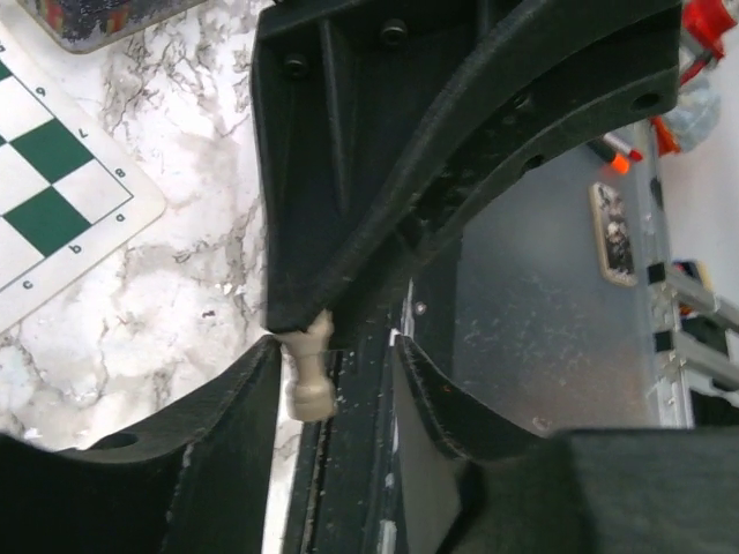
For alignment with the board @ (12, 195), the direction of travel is left.
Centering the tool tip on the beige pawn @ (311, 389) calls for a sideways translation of 7 mm to the left.
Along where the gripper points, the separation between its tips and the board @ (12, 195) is 171 mm.
